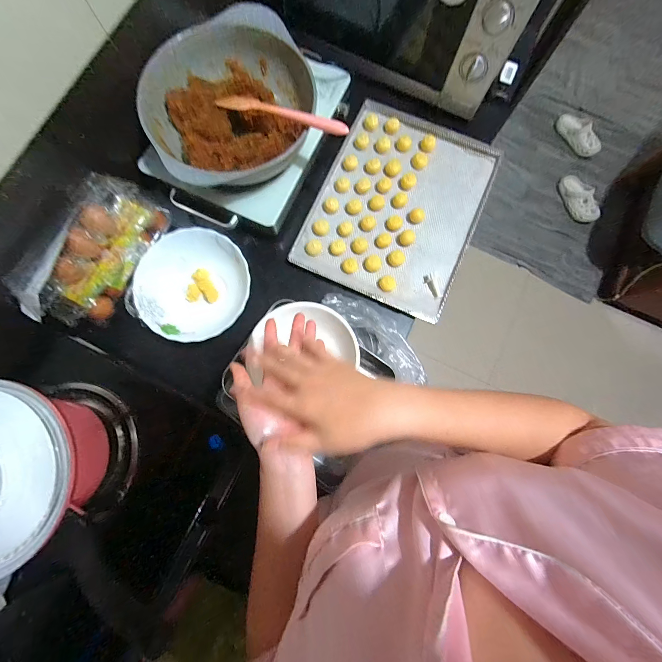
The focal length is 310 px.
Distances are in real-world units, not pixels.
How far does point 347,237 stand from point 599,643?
567mm

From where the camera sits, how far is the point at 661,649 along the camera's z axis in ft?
0.450

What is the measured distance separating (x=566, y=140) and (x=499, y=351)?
116.4 centimetres

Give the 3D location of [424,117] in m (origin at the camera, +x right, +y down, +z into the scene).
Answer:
(0.199, -0.457, 0.655)

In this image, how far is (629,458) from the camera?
0.247 m

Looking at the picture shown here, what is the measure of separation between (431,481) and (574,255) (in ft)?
5.641

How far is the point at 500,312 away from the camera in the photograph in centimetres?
162.8

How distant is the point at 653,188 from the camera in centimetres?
124.1

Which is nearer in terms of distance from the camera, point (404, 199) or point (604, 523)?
point (604, 523)

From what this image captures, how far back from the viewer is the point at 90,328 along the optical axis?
1.710 feet

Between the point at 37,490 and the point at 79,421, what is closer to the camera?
the point at 37,490

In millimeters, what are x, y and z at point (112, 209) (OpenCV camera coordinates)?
(-365, -203, 510)

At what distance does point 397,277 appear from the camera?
0.599m

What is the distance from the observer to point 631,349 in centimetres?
144.3

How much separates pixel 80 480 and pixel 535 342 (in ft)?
6.090

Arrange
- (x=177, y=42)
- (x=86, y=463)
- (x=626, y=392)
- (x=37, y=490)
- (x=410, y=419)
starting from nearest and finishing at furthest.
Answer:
(x=410, y=419) < (x=37, y=490) < (x=86, y=463) < (x=177, y=42) < (x=626, y=392)

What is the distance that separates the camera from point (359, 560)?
23.2 cm

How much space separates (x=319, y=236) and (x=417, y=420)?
0.429m

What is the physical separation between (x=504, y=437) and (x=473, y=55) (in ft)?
2.090

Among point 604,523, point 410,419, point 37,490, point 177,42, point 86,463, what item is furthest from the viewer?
point 177,42

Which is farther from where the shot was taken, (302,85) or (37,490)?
(302,85)

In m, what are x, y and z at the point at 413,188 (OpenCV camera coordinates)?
(0.167, -0.287, 0.618)

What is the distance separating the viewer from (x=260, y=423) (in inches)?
12.40
